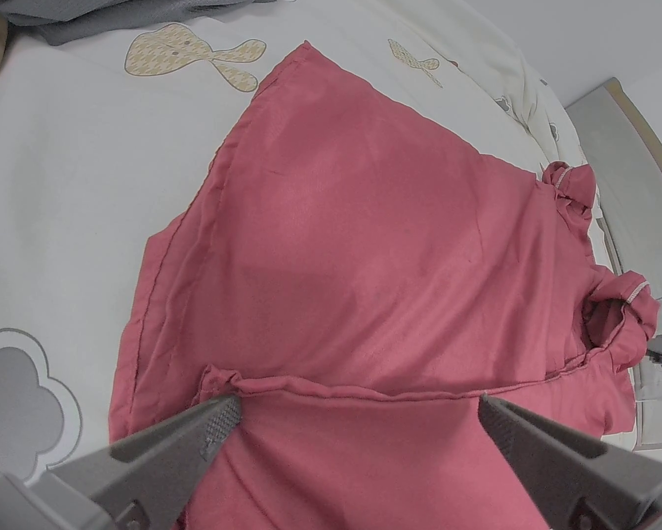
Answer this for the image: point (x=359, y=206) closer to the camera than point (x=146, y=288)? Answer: No
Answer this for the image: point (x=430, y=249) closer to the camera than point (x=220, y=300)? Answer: No
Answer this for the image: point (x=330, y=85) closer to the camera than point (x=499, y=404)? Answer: No
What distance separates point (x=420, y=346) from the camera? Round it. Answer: That's 11 centimetres.
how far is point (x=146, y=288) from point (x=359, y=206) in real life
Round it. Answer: Around 9 centimetres.
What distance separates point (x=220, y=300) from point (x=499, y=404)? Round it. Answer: Around 10 centimetres.
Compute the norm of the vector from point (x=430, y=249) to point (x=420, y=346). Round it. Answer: Somewhere around 5 centimetres.
